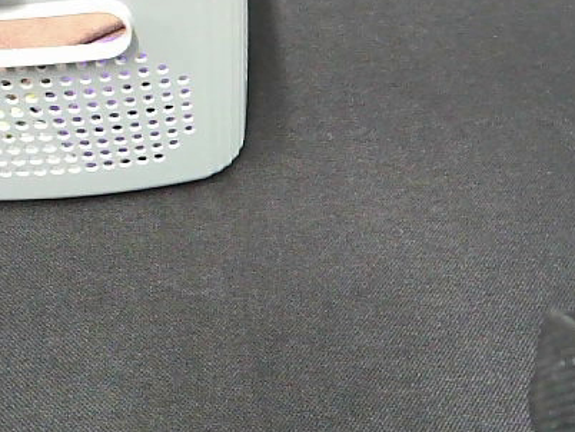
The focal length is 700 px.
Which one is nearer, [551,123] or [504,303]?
[504,303]

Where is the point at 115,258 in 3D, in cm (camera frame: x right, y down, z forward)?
(-10.1, 2.5, 41.1)

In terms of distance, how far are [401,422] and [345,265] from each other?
9.3cm

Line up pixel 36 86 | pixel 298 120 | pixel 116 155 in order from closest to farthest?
pixel 36 86 < pixel 116 155 < pixel 298 120

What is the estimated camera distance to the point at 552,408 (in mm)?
114

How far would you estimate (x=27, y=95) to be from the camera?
355 mm

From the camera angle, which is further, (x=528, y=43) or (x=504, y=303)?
(x=528, y=43)

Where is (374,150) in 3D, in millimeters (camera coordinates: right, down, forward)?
(57, -43, 463)

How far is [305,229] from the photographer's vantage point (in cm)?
42.3

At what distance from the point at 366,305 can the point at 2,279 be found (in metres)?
0.207

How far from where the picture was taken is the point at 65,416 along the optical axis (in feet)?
1.167

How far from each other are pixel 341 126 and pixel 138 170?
0.142m

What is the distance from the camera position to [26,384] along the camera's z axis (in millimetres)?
366

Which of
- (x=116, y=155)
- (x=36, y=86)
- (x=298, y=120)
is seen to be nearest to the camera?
(x=36, y=86)

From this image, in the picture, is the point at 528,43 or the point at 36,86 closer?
the point at 36,86

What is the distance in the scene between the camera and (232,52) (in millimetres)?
369

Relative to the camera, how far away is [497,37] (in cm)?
53.1

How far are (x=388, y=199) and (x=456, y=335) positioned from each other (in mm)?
95

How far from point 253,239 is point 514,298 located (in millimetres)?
150

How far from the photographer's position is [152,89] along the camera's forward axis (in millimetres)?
365

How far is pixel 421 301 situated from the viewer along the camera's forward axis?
398 mm

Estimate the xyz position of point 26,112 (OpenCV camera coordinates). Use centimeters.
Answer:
(-13.8, -5.5, 36.6)

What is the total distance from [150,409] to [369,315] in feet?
0.412
